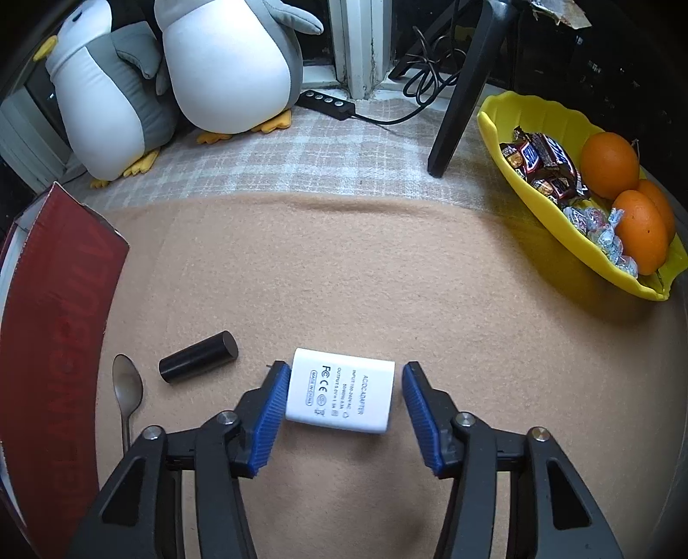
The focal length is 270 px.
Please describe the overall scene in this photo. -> A gripper with blue-padded jaws is positioned around a small white adapter on a tan cloth. A spoon, a black cylinder and a red box are on the left, and a yellow bowl of oranges and wrapped candies is at the upper right. Two plush penguins stand at the back near a black power strip or switch box with a cable.
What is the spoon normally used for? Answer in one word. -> Eating
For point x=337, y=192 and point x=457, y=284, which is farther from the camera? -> point x=337, y=192
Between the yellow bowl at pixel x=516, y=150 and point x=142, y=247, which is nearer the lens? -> the yellow bowl at pixel x=516, y=150
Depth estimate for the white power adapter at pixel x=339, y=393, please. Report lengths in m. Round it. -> about 0.11 m
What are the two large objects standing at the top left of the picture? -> Plush penguins
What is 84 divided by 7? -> It is 12
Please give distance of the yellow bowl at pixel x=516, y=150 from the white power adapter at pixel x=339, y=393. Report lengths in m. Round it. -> about 0.20 m
